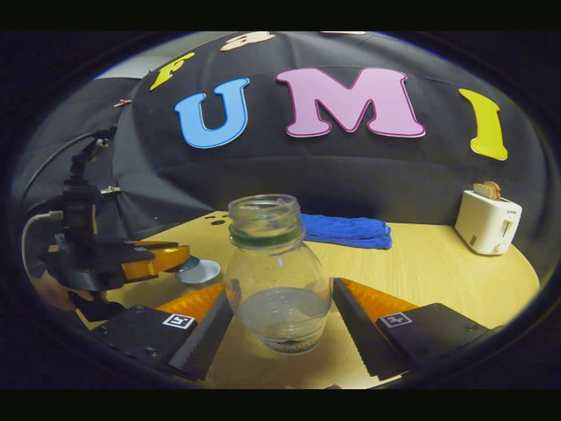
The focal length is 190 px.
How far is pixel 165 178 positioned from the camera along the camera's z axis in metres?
0.78

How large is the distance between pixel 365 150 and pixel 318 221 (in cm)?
30.1

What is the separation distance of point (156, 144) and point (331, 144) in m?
0.77

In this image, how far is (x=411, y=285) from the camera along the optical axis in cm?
27.6

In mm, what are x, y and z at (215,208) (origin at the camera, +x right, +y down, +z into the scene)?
(-290, -16, 828)

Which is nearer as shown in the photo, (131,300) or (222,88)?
(131,300)

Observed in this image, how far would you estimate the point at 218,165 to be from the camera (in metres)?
0.71

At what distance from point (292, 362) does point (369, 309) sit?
0.16 m

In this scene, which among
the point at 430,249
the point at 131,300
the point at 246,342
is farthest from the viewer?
the point at 430,249

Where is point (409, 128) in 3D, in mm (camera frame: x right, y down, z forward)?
(381, -293, 433)

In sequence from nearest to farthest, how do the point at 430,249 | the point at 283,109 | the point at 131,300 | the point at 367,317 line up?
the point at 367,317, the point at 131,300, the point at 430,249, the point at 283,109

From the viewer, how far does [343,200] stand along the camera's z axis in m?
0.63

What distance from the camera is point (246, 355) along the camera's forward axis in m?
0.17

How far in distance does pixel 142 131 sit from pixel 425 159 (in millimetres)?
1178

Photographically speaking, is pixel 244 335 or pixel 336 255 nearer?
pixel 244 335

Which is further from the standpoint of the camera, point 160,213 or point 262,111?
point 160,213

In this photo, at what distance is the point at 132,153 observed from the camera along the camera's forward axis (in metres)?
0.71

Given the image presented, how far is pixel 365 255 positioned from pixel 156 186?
898mm

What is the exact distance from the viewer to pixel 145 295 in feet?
0.95

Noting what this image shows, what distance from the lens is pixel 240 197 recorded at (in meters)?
0.76

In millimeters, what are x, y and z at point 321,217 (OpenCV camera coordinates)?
(141, 24, 657)

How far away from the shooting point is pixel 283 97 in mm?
513

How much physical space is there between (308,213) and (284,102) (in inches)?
17.71
